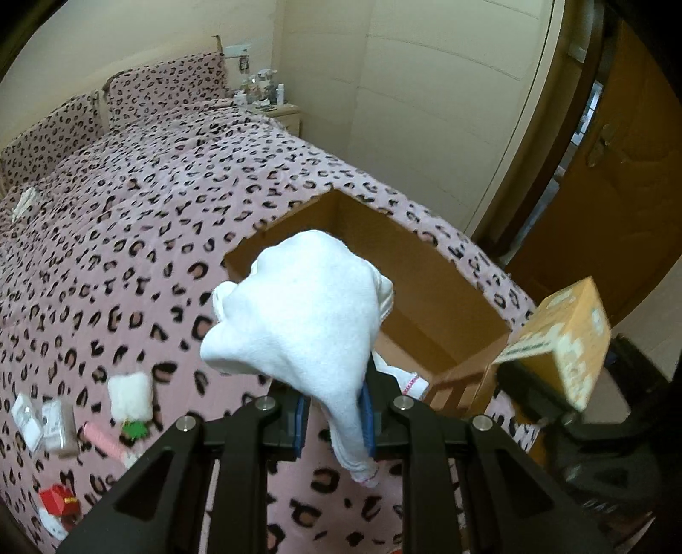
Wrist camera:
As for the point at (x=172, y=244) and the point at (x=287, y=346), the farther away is the point at (x=172, y=244).
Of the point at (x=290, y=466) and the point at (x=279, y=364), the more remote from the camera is the point at (x=290, y=466).
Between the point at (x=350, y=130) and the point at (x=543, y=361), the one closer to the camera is the point at (x=543, y=361).
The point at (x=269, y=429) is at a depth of 2.7 inches.
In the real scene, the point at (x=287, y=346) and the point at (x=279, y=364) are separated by 0.3 inches, point to point.
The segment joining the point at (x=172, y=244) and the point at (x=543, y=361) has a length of 20.4 inches.
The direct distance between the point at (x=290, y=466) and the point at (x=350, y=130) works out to 57.0 inches.
